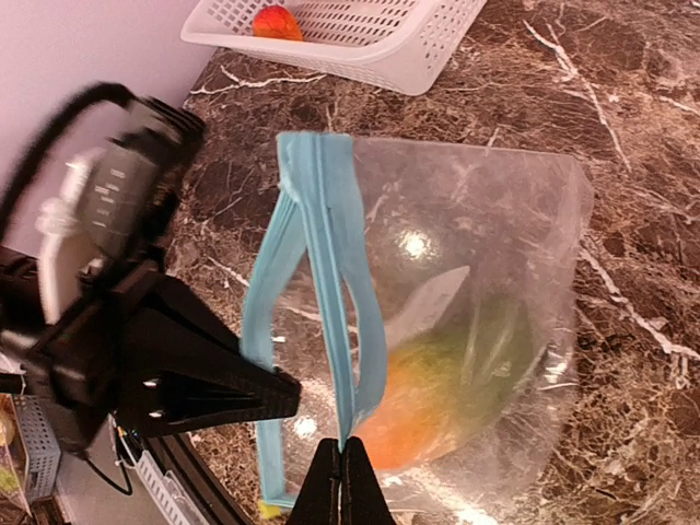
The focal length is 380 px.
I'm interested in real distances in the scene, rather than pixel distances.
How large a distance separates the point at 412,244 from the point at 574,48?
0.222m

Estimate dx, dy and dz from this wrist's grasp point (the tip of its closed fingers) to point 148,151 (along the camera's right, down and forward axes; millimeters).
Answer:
(-56, -84, 2)

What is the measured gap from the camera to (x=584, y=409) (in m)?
0.190

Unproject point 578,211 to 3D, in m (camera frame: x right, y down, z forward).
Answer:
(0.162, -0.035, 0.218)

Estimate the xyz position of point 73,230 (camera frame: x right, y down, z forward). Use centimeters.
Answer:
(-9.7, -1.2, 11.3)

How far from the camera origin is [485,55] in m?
0.278

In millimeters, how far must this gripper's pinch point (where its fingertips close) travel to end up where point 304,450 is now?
222

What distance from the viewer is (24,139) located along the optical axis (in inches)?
15.89

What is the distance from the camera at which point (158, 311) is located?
148 mm

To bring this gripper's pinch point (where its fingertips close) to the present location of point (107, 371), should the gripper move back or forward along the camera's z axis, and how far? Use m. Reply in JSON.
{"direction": "forward", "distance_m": 0.026}

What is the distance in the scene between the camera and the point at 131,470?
0.407 meters

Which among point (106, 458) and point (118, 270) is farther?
point (106, 458)

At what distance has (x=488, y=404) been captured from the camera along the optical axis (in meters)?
0.224

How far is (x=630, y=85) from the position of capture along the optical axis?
0.679 feet

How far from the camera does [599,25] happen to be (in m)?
0.224

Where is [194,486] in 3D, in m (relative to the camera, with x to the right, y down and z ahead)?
(-0.161, 0.246, 0.343)

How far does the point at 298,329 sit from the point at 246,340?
0.170 meters

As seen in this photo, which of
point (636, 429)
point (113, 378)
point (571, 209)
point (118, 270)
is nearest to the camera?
point (113, 378)

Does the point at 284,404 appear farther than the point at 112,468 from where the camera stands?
No

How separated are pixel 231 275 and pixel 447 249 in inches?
8.62

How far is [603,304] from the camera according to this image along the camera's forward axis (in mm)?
199

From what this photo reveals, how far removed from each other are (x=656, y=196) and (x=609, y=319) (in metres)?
0.093

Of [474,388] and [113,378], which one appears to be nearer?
[113,378]

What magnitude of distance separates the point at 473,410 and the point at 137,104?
248 mm

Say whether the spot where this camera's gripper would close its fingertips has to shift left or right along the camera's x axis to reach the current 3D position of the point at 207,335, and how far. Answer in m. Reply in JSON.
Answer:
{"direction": "left", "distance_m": 0.056}

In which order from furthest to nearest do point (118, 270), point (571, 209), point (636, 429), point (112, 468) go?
point (112, 468), point (571, 209), point (636, 429), point (118, 270)

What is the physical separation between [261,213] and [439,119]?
19.3 cm
